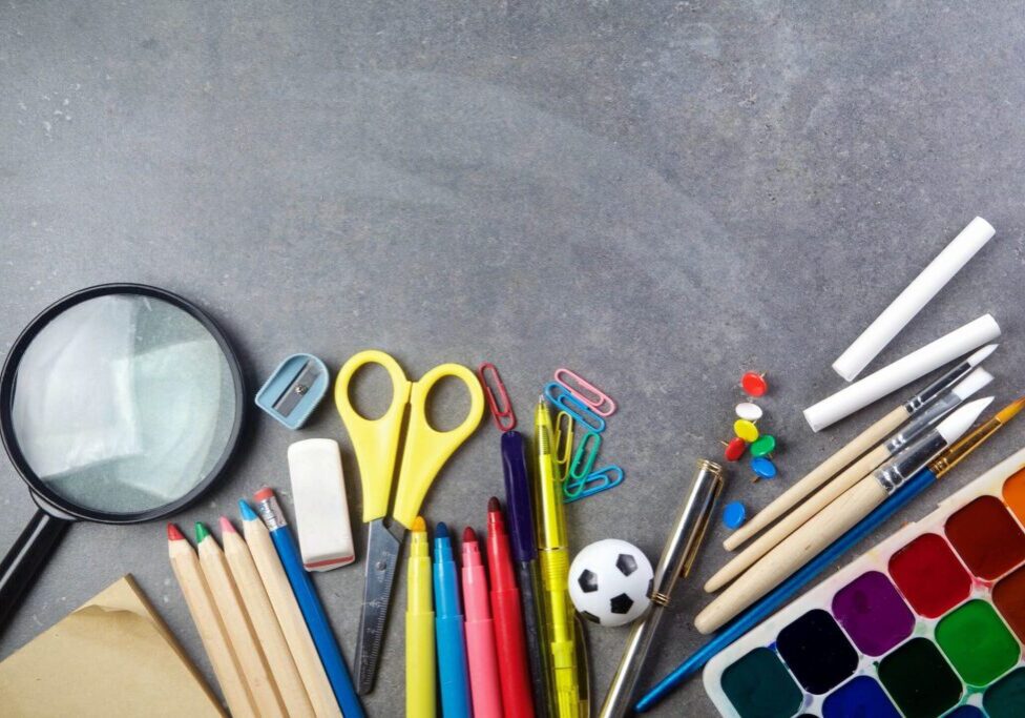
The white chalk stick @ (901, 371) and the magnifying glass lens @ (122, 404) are 11.7 inches apart.
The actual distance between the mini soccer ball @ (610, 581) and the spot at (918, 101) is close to 8.8 inches.
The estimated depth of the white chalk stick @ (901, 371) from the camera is 20.1 inches.
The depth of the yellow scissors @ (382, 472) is 20.4 inches.
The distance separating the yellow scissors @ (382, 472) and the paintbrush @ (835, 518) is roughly 6.7 inches.
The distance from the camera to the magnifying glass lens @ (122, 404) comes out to 20.3 inches.
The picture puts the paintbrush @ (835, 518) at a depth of 19.4 inches.
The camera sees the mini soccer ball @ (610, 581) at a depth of 19.2 inches.
